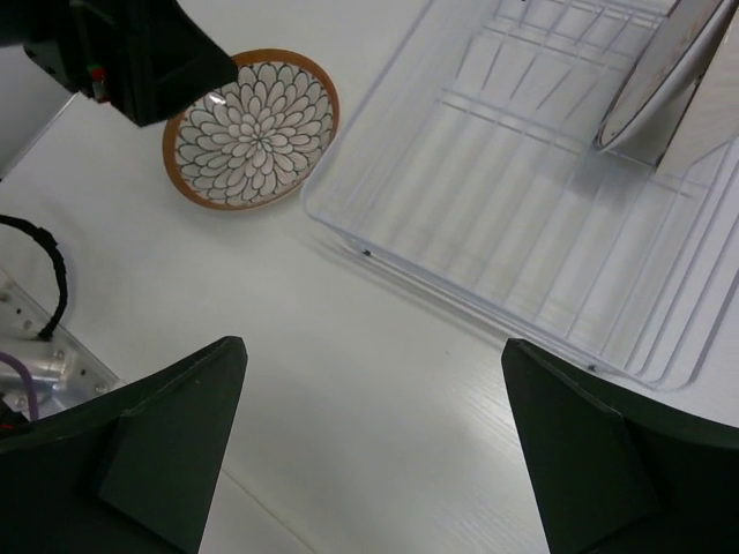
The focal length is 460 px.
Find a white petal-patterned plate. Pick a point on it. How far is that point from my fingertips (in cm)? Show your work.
Where the fingertips would meet: pixel (369, 348), depth ≈ 14.9 cm
White petal-patterned plate: pixel (249, 141), depth ≈ 52.0 cm
Ahead = object depth - fingertip depth = 52.0 - 14.9 = 37.1 cm
Right of the fingertips ≈ -14.4 cm
Down from the fingertips ≈ -18.4 cm
Distance = √(ahead² + right² + down²) = √(37.1² + (-14.4)² + (-18.4)²) = 43.8 cm
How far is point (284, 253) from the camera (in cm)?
47.8
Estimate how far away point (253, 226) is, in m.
0.49
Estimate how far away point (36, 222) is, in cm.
54.5
